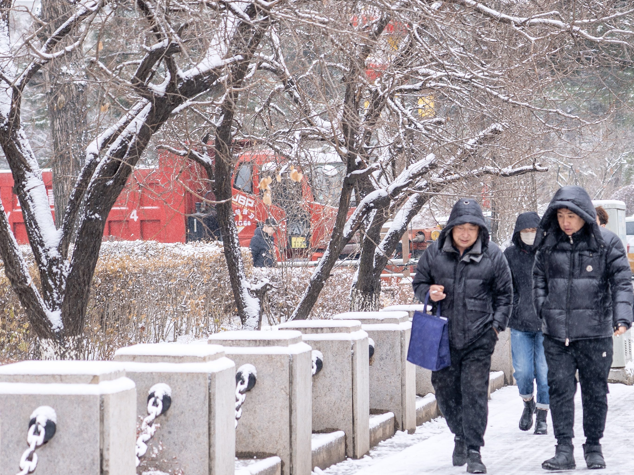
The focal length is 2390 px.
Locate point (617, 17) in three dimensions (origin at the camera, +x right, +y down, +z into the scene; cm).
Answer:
(345, -253, 2740)

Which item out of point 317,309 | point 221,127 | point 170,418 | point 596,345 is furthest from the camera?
point 317,309

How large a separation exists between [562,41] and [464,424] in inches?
453

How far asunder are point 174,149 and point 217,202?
3.05 m

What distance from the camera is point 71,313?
67.4 ft

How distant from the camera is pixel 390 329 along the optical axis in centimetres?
1966

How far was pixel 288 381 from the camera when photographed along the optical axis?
14.8 metres

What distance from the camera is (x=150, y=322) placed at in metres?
27.3

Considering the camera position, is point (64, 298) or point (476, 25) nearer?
point (64, 298)

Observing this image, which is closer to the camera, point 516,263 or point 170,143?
point 516,263

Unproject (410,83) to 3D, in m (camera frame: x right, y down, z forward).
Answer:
(0.95, -1.57, 24.38)

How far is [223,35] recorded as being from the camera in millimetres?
19471

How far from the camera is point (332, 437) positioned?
55.2 ft

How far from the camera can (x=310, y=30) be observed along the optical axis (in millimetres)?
19395

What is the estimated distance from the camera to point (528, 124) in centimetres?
2655

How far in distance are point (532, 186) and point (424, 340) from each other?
14.6 meters

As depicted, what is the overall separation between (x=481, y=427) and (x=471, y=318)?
0.73 meters

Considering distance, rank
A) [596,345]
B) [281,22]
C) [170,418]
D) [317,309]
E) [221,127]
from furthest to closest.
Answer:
1. [317,309]
2. [221,127]
3. [281,22]
4. [596,345]
5. [170,418]

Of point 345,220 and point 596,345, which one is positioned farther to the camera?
point 345,220

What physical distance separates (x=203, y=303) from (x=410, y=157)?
13.1 feet

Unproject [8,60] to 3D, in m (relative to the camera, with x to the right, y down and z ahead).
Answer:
(-2.41, -1.39, 18.67)

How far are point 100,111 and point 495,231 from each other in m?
16.6

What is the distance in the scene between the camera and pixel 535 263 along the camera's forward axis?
16210mm
